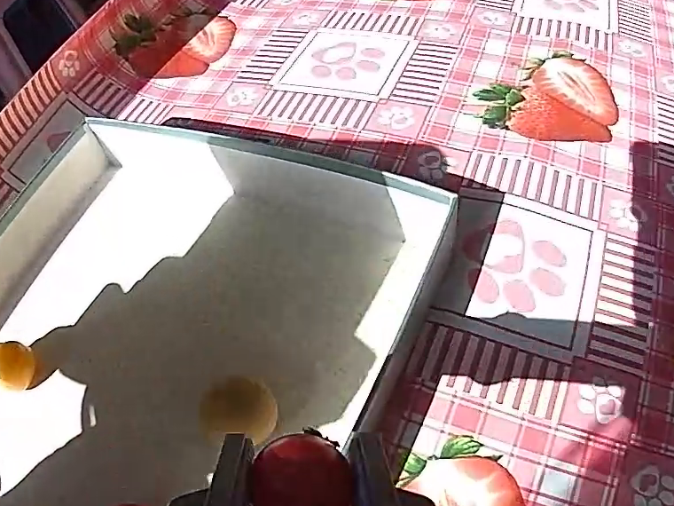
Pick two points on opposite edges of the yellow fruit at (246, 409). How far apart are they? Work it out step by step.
True size ≈ 2.7 cm
Edges: (199, 406), (278, 412)
Size in pixels = √((278 - 199)² + (412 - 406)²) = 79 px
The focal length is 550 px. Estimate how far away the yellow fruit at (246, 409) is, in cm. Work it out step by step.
Depth = focal length × true size / size in pixels = 550 × 2.7 / 79 = 18.8 cm
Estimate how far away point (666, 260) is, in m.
0.199
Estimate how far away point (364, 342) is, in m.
0.209
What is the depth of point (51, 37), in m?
1.208
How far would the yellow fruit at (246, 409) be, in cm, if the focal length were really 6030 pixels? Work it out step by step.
Depth = focal length × true size / size in pixels = 6030 × 2.7 / 79 = 206.1 cm
